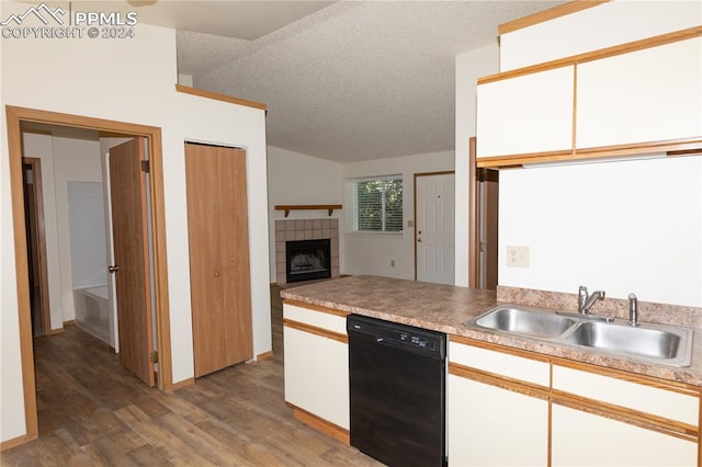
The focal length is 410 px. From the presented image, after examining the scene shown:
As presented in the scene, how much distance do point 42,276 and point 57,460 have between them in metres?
3.11

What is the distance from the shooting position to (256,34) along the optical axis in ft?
10.6

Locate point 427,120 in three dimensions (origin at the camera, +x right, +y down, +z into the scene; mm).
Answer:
(1010, -1504, 5395)

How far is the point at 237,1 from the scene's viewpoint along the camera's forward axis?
2625mm

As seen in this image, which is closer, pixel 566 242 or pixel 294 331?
pixel 566 242

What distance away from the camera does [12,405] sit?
245 cm

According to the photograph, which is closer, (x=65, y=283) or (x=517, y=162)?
(x=517, y=162)

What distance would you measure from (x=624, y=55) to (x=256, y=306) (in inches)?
130

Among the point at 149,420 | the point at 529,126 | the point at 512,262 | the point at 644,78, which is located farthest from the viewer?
the point at 149,420

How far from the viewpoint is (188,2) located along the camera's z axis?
264 centimetres

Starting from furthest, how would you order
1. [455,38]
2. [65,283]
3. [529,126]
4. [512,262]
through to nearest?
[65,283] → [455,38] → [512,262] → [529,126]

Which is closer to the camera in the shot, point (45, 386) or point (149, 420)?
point (149, 420)

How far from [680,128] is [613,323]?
2.91 feet

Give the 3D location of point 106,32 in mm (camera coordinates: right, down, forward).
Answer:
(-1677, -1383, 2797)

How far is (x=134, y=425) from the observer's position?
2725 millimetres

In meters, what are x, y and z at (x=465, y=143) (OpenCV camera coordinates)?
(1.03, -0.81, 3.64)

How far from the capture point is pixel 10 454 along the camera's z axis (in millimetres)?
2402

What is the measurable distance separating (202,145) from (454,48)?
2312mm

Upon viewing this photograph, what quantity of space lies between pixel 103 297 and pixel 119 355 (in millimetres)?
891

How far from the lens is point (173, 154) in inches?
127

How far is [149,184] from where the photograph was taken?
3.20 m

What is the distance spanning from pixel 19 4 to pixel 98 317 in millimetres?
3258

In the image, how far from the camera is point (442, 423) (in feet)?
6.44
